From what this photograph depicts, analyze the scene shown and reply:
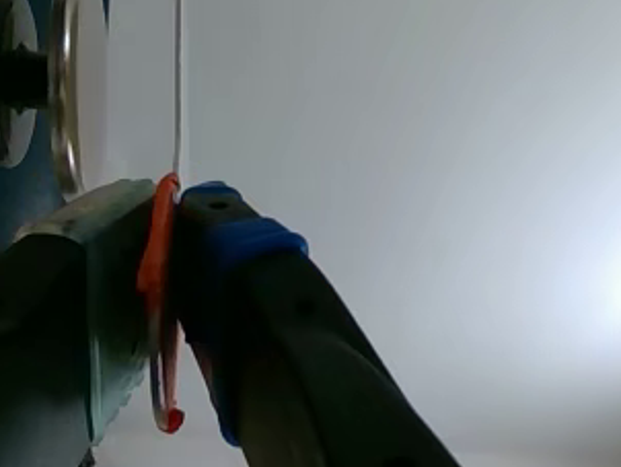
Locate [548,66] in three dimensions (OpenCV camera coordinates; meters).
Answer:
(0.357, -0.253, 1.231)

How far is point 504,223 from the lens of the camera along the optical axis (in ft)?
5.087

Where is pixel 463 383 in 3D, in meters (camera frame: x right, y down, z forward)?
(0.390, 0.383, 2.127)

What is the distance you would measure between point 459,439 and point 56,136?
2.430m

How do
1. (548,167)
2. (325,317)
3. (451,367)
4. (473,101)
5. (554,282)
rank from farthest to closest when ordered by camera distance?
(451,367), (554,282), (548,167), (473,101), (325,317)

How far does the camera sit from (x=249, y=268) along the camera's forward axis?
0.322 ft

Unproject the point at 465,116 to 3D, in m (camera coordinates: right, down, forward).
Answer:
(0.249, -0.191, 1.316)

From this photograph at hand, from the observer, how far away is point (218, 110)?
128.9 centimetres

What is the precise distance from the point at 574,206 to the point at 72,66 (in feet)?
4.803

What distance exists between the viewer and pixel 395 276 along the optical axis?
1.705 metres

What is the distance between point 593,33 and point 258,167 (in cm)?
57.8

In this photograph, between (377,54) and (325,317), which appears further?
(377,54)

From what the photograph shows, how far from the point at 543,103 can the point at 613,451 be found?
62.08 inches

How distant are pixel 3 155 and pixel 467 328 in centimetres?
179.4

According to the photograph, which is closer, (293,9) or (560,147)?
(293,9)

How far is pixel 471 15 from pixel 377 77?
0.172 metres

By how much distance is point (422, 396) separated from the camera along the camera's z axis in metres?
2.193

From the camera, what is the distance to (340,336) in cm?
8.6

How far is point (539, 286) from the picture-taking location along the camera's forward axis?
173.3cm

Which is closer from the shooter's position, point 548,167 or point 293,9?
point 293,9

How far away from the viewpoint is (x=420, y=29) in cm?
117.1

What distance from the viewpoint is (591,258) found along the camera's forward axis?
1.642 meters

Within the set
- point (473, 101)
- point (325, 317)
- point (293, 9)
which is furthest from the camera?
point (473, 101)
